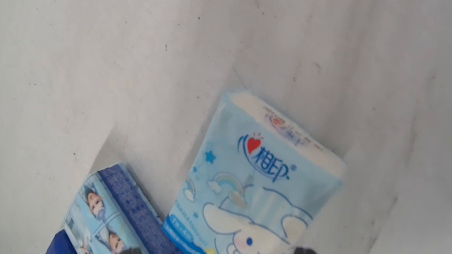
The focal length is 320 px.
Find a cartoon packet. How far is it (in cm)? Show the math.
Location: (259, 210)
Opposite edges: (191, 165), (299, 239)
Apparent size = sqrt((299 - 191)**2 + (239 - 165)**2) = 131 px
True size ~ 4.9 cm
Distance from the camera = focal length * true size / apparent size = 320 * 4.9 / 131 = 12.0 cm
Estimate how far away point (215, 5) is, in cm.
15.4
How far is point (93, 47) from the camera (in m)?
0.210
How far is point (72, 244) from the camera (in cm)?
19.5
